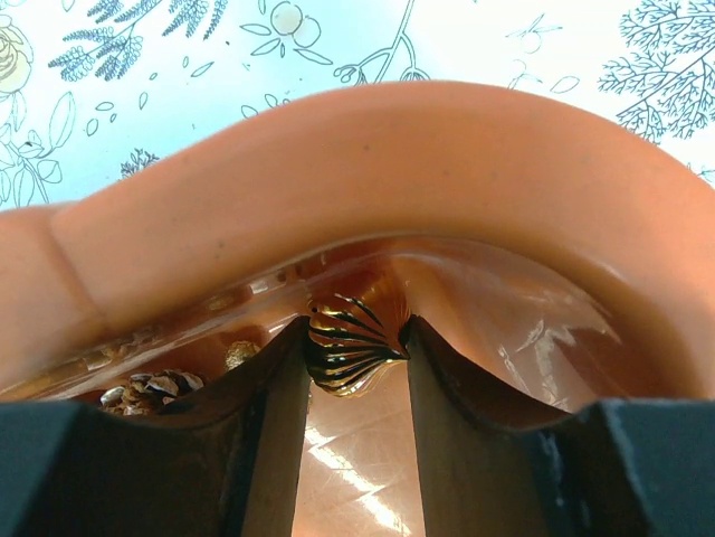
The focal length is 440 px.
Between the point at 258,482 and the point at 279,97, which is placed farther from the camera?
the point at 279,97

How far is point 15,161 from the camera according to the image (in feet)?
0.521

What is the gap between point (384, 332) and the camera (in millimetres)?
144

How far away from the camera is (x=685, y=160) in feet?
0.469

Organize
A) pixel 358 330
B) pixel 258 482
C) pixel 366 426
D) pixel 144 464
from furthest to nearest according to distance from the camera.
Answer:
pixel 366 426 > pixel 358 330 > pixel 258 482 > pixel 144 464

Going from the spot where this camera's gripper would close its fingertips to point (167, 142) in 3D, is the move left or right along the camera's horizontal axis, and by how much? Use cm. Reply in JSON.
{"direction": "left", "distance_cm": 6.7}

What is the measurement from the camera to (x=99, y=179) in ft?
0.518

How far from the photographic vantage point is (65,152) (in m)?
0.157

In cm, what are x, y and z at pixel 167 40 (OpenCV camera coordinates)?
(-6.6, -7.9, 14.8)

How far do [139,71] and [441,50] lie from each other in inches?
4.08

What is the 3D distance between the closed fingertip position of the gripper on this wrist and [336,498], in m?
0.074

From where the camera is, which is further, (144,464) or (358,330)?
(358,330)

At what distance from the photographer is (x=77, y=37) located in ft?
0.491

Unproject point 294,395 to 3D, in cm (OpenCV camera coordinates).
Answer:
(-1.7, 3.0, 10.9)

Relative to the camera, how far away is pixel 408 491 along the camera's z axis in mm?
170

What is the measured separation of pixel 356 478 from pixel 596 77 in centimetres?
16.7

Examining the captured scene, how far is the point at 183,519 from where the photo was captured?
0.171 ft

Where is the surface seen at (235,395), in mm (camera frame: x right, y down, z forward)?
(-24, 23, 82)

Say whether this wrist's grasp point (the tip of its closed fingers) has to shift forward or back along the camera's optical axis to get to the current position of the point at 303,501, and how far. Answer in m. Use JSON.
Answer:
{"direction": "forward", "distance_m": 0.021}

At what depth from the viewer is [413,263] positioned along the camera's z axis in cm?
14.8

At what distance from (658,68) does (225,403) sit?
161mm

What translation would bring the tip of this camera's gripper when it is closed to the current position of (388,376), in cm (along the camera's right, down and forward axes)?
(1.1, 1.7, 0.6)

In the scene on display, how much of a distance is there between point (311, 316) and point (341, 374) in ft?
0.070

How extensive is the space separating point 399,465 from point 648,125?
14.9 centimetres

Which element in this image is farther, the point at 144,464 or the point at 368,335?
the point at 368,335

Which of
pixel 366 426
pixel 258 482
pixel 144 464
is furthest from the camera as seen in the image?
pixel 366 426

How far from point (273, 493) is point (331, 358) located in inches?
2.34
